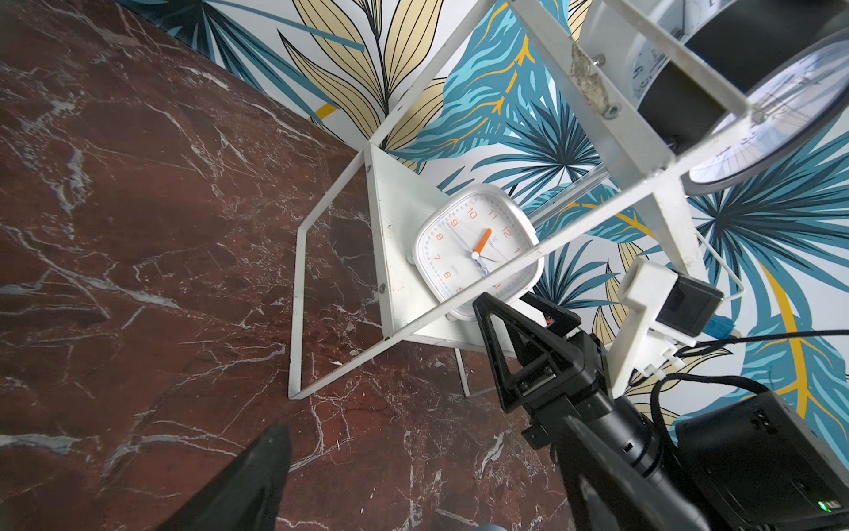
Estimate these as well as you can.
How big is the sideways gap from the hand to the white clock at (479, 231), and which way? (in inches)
Something like 1.8 inches right.
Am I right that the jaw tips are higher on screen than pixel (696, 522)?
Yes.
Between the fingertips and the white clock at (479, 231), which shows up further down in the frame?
The fingertips are further down in the frame.
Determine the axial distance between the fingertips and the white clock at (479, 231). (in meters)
Still 0.172 meters.
